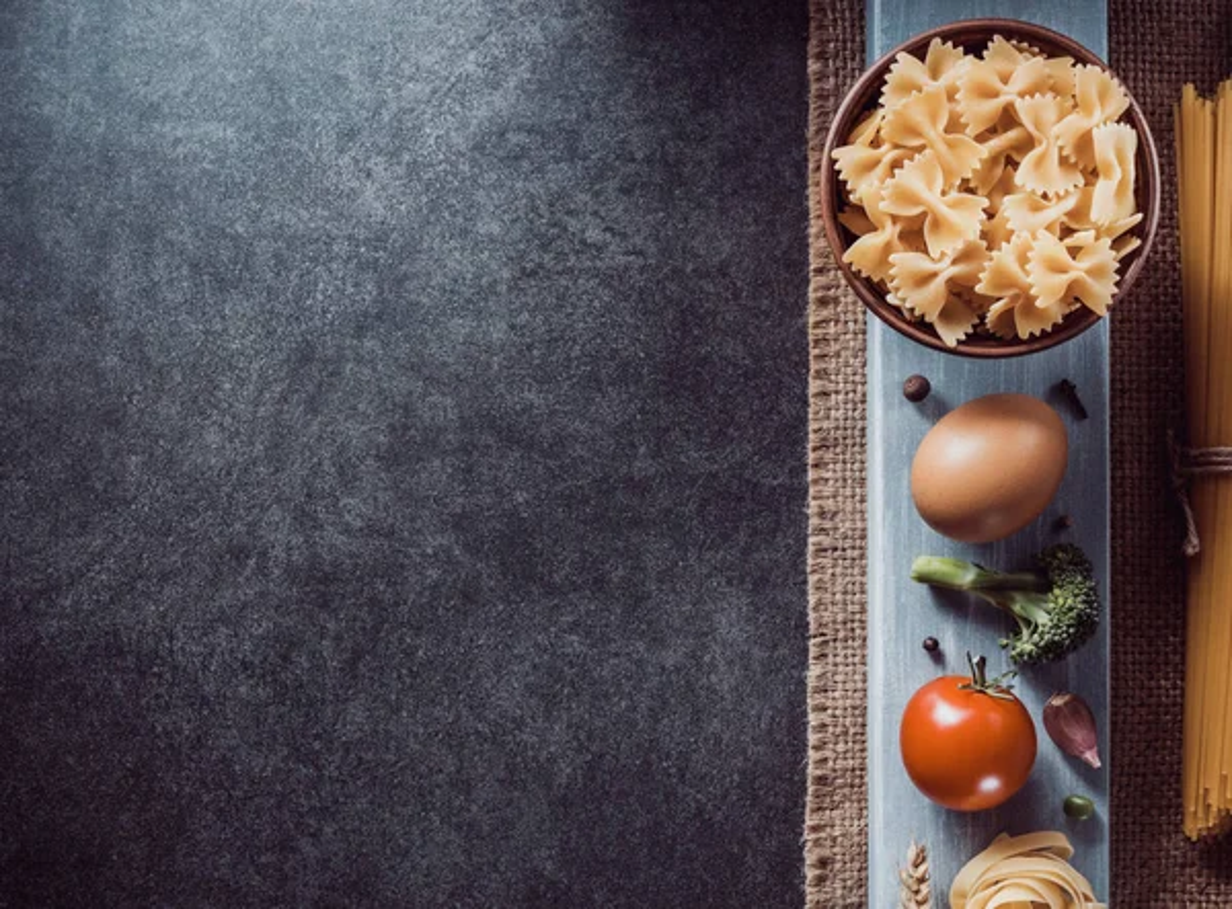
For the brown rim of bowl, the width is 11.4 centimeters.
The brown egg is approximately 4.6 centimeters in width.
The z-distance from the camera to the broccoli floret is 63.5 centimeters.
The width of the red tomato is 4.8 centimeters.
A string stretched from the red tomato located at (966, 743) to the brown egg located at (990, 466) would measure 9.6 centimeters.
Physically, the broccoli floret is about 6.8 centimeters in length.
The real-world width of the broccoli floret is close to 4.2 centimeters.
